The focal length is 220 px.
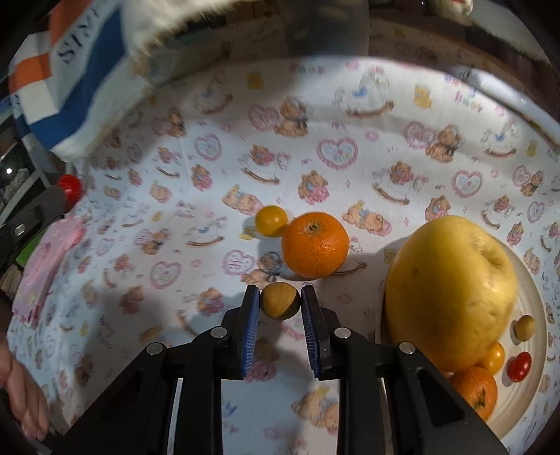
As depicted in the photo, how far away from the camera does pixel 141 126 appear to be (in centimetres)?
20.2

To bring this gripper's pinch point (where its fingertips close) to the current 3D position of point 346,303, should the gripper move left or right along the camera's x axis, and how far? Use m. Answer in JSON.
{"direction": "right", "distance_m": 0.047}

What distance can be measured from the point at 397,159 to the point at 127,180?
1.188 ft

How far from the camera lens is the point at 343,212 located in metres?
0.203

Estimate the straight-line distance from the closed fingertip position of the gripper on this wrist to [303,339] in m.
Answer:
0.037

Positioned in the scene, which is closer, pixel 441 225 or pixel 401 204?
pixel 441 225

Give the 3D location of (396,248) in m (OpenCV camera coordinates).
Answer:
(0.104, 0.011, 0.173)

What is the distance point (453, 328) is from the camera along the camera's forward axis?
6.3cm

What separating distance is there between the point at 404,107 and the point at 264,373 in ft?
0.700

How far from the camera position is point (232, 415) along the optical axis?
3.93 inches

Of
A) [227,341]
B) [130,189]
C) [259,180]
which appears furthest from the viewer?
[130,189]

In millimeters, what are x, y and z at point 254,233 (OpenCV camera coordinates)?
(-24, -2, 202)

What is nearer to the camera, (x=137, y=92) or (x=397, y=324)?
(x=397, y=324)

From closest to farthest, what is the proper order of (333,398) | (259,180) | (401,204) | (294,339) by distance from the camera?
(333,398) < (294,339) < (401,204) < (259,180)

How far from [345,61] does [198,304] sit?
0.731 feet

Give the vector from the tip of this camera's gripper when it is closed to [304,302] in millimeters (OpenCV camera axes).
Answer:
(12, -2, -21)

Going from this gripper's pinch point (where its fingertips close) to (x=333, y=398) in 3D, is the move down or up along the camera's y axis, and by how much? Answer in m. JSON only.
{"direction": "down", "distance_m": 0.065}

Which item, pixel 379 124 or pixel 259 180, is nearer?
pixel 379 124

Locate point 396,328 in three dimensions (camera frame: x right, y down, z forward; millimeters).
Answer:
(62, 49, 95)

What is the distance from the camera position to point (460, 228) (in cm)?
8.2

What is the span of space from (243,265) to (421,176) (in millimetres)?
178

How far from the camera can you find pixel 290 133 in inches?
6.76

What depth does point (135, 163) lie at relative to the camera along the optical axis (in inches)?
9.69

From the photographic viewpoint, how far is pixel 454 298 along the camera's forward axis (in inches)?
2.58

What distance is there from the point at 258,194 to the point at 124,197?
250 millimetres

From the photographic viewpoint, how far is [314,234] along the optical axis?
143 mm

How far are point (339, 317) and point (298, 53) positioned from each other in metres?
0.211
